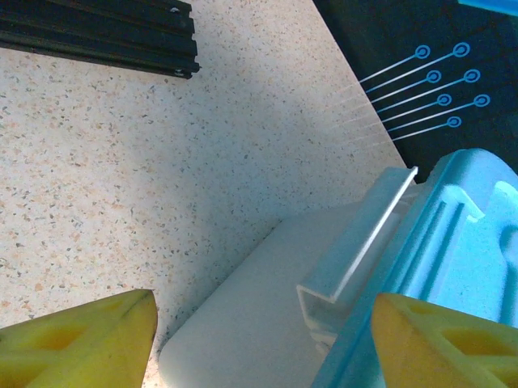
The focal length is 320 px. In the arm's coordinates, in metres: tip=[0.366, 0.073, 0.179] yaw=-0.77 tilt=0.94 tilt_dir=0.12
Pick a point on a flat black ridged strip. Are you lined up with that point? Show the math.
Flat black ridged strip: at (106, 36)
Where the gripper would land if lowered vertically: (109, 278)
Gap right in the picture ≈ -0.024 m
Gap up in the picture ≈ 0.172 m
Picture right, in the arm's axes = (cos(yaw), sin(yaw)) = (cos(-0.77), sin(-0.77)) = (0.718, -0.696)
Picture up, in the arm's axes = (-sin(yaw), cos(yaw)) = (0.696, 0.718)
Move = gap right * picture right + gap up * picture up = -0.024 * (0.718, -0.696) + 0.172 * (0.696, 0.718) = (0.102, 0.140) m
Goal = tip + move = (0.366, 0.073) + (0.102, 0.140) = (0.468, 0.213) m
Length of the move = sqrt(0.102^2 + 0.140^2) = 0.173 m
Lined up (within 0.02 m)? 0.173 >= 0.02, so no
